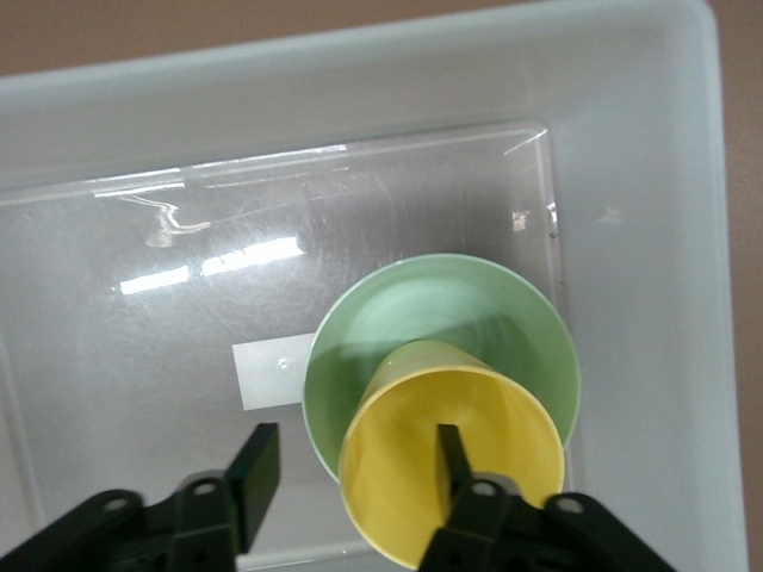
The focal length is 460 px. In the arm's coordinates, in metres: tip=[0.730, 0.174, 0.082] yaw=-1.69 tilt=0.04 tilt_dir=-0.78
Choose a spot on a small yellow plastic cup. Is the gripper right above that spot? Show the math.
Small yellow plastic cup: at (403, 459)
Spot straight below the gripper: (357, 457)
Gap right in the picture ≈ 0.019 m
Gap up in the picture ≈ -0.019 m
Picture right, in the arm's axes = (cos(yaw), sin(yaw)) = (cos(-1.69), sin(-1.69)) = (-0.119, -0.993)
Picture up, in the arm's axes = (-sin(yaw), cos(yaw)) = (0.993, -0.119)
Move = gap right × picture right + gap up × picture up = 0.019 × (-0.119, -0.993) + (-0.019) × (0.993, -0.119) = (-0.021, -0.017) m
Goal = tip + move = (0.730, 0.174) + (-0.021, -0.017) = (0.709, 0.157) m
Distance to move = √((-0.021)² + (-0.017)²) = 0.027 m
Lined up (within 0.02 m)? 0.027 ≥ 0.02, so no
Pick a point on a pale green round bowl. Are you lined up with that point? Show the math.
Pale green round bowl: at (477, 312)
Spot straight below the gripper: (357, 457)
Gap right in the picture ≈ 0.061 m
Gap up in the picture ≈ 0.046 m
Picture right, in the arm's axes = (cos(yaw), sin(yaw)) = (cos(-1.69), sin(-1.69)) = (-0.119, -0.993)
Picture up, in the arm's axes = (-sin(yaw), cos(yaw)) = (0.993, -0.119)
Move = gap right × picture right + gap up × picture up = 0.061 × (-0.119, -0.993) + 0.046 × (0.993, -0.119) = (0.038, -0.066) m
Goal = tip + move = (0.730, 0.174) + (0.038, -0.066) = (0.768, 0.108) m
Distance to move = √(0.038² + (-0.066)²) = 0.076 m
Lined up (within 0.02 m)? 0.076 ≥ 0.02, so no
